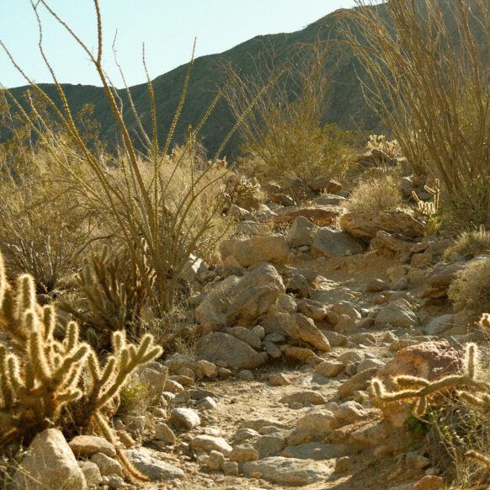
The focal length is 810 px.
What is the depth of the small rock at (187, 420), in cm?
445.3
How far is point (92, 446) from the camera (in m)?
3.59
